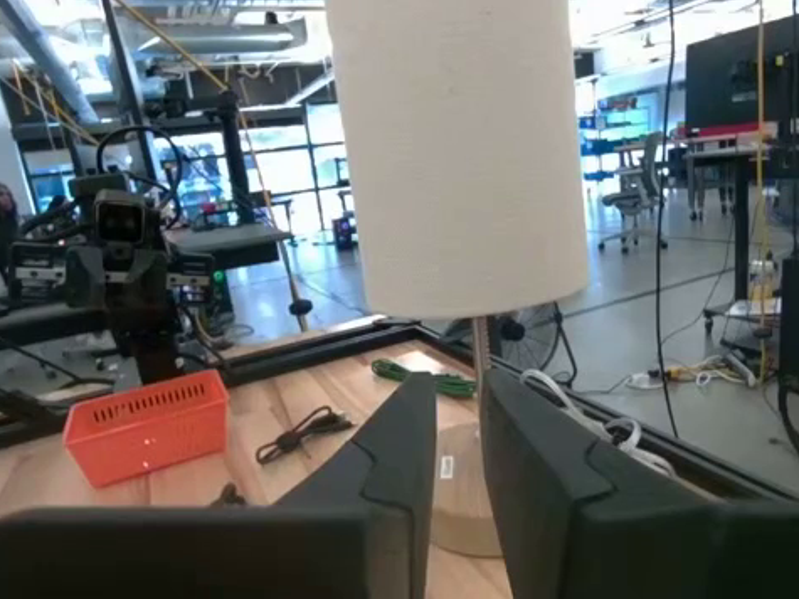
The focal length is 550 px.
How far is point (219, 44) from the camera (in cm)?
451.9
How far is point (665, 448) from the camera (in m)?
0.435
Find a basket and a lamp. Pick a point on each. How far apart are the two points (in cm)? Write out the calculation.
Basket: pixel (140, 429), depth: about 51.0 cm
Lamp: pixel (451, 61), depth: about 29.7 cm
Offset in the image plane: about 37.4 cm
Depth offset = 51.0 - 29.7 = 21.3 cm
Straight-line distance = sqrt(offset in the image plane^2 + depth offset^2) = sqrt(37.4^2 + 21.3^2) = 43.0 cm
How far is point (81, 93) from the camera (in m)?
4.436
